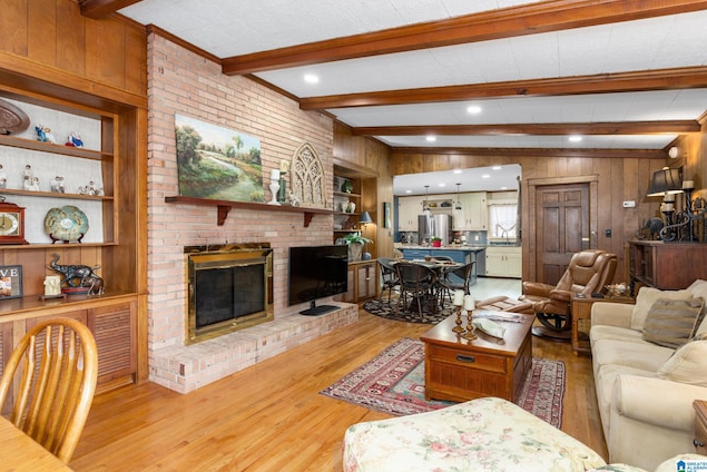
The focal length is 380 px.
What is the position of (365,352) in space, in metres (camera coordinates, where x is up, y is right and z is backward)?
(-1.18, 0.12, -3.91)

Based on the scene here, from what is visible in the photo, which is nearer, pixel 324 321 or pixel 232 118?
pixel 232 118

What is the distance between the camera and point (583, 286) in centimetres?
473

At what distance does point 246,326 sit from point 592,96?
4149mm

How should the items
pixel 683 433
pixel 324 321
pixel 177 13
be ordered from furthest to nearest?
pixel 324 321 → pixel 177 13 → pixel 683 433

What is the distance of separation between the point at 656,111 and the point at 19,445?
5.53m

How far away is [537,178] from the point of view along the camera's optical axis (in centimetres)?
648

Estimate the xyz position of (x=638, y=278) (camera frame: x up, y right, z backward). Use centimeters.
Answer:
(-47, 312, -421)

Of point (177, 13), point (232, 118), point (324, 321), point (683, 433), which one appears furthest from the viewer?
point (324, 321)

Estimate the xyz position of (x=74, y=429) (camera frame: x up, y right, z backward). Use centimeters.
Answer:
(-51, -74, -102)

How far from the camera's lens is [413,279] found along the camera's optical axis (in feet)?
18.0

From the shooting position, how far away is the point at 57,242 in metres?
2.94

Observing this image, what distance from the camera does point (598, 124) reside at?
474 cm

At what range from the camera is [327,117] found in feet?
17.3

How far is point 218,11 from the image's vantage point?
2755 millimetres

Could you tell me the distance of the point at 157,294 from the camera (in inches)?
123

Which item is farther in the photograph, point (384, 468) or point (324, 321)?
point (324, 321)

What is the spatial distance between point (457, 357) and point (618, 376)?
1021 millimetres

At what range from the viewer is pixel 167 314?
10.5 ft

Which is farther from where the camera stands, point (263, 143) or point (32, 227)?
point (263, 143)

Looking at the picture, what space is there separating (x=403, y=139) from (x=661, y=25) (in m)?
4.34

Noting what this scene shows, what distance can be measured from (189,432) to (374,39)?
296cm

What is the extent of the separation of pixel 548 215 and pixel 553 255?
2.22 feet
